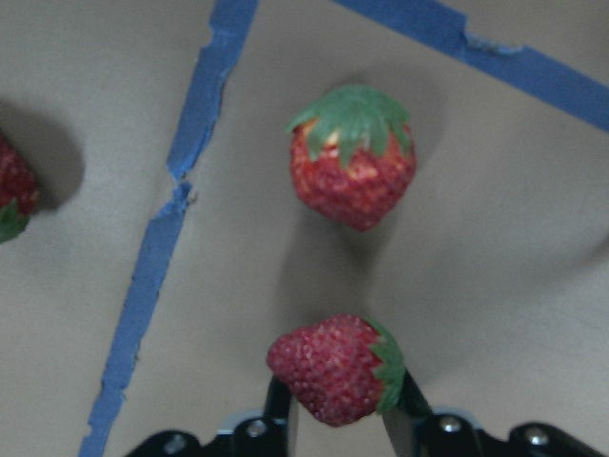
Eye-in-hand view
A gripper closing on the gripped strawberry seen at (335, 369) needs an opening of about 34 mm.
